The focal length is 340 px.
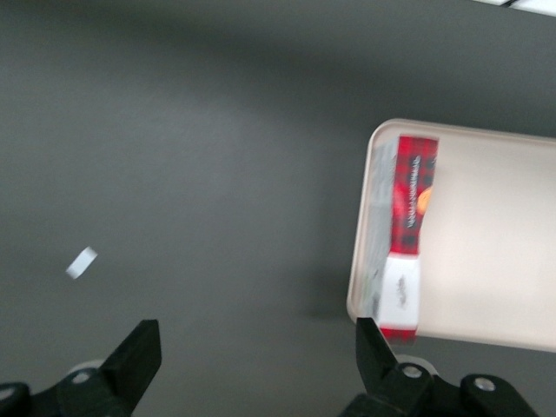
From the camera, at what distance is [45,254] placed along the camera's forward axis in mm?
443

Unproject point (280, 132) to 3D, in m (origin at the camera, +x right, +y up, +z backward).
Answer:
(0.000, 0.104, -0.436)

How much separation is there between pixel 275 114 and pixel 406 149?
0.587 feet

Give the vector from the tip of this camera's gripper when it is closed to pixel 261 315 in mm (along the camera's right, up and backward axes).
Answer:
(-14, -84, -283)

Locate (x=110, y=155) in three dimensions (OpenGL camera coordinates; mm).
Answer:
(-222, 75, -438)

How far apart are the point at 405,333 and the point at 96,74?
1.595 feet

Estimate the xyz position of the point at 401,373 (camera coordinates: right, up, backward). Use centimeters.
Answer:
(3.7, -4.9, -10.2)

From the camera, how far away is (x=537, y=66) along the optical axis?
0.433m

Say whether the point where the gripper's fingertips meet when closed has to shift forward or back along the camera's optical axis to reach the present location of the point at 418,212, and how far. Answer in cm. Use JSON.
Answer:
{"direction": "forward", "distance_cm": 17.1}

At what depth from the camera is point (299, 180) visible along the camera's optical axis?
43.9 centimetres

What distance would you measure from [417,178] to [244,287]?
0.827ft

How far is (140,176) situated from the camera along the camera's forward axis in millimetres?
439

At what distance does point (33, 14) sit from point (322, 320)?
543 millimetres

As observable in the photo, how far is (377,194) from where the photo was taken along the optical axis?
0.430m

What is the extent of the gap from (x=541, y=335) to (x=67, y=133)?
2.233ft

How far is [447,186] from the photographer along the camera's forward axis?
43.8cm

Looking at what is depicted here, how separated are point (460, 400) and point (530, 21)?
52.3cm

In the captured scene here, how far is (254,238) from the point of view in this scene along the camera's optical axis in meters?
0.442

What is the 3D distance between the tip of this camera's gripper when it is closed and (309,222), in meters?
0.285

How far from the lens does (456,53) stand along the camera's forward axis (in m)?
0.433

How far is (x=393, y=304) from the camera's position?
0.348 m

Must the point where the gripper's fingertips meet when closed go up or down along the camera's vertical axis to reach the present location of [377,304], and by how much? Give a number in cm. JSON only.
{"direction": "down", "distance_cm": 4.6}
